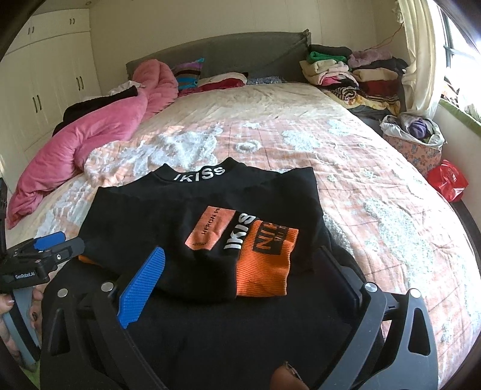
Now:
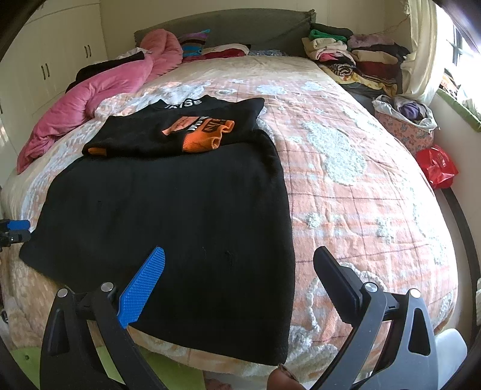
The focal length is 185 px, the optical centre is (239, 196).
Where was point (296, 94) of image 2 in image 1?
[332, 144]
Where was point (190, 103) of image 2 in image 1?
[210, 174]
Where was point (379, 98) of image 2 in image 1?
[386, 119]
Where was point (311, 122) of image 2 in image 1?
[372, 201]
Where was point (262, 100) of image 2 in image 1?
[311, 170]
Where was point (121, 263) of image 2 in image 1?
out of view
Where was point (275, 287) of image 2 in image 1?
out of view
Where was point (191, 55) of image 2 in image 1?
[187, 88]
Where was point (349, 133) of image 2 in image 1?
[409, 209]
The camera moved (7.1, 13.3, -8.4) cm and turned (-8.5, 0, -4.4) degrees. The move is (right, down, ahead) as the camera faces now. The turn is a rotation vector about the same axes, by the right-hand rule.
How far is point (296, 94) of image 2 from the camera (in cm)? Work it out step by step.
Match in image 1: (332, 144)
Lens distortion: too large to triangulate
Depth ~ 45.5 cm
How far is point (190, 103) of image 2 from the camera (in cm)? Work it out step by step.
Match in image 1: (210, 174)
Lens distortion: too large to triangulate
Depth ~ 38.7 cm
